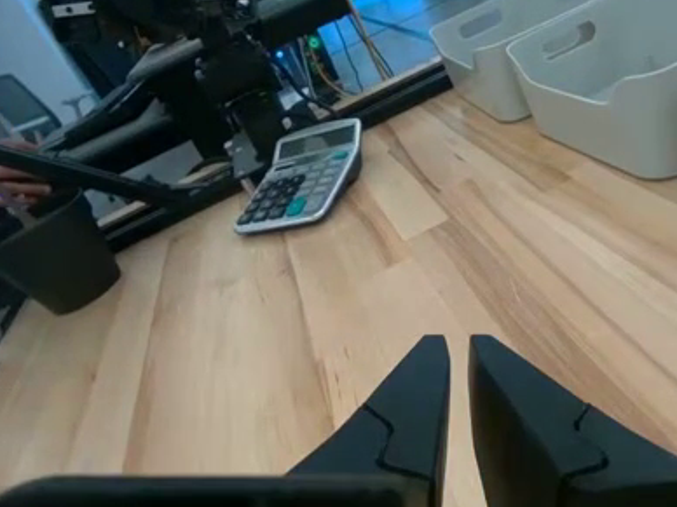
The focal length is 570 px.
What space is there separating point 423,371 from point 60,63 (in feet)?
17.792

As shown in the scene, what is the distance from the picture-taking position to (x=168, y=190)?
0.729 metres

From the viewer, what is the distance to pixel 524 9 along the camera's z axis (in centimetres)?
67.4

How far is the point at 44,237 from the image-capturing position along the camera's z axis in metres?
0.593

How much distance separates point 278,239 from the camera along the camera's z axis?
56.6cm

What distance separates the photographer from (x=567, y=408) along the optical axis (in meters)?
0.071

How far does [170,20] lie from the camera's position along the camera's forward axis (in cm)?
50.4

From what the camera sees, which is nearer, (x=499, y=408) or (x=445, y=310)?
(x=499, y=408)

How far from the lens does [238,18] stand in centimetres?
53.6

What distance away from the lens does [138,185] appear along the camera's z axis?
716mm

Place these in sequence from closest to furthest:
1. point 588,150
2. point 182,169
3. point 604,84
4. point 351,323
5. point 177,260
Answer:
point 351,323 < point 588,150 < point 604,84 < point 177,260 < point 182,169

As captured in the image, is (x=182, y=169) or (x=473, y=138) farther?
(x=182, y=169)

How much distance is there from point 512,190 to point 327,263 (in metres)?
0.165

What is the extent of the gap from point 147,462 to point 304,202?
0.285 meters

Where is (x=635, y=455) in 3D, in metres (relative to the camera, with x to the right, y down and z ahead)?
(0.033, 0.022, 0.058)

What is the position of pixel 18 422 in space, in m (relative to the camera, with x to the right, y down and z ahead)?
(-0.256, 0.137, 0.489)

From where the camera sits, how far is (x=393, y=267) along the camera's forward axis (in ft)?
1.415

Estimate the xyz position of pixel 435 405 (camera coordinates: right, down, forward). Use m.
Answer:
(0.013, 0.020, 0.075)

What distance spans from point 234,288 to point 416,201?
180 mm

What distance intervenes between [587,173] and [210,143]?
788mm

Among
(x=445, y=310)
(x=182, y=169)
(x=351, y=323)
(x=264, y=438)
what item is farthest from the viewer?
(x=182, y=169)

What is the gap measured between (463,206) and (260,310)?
7.31 inches

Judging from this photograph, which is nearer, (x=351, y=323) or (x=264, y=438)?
(x=264, y=438)
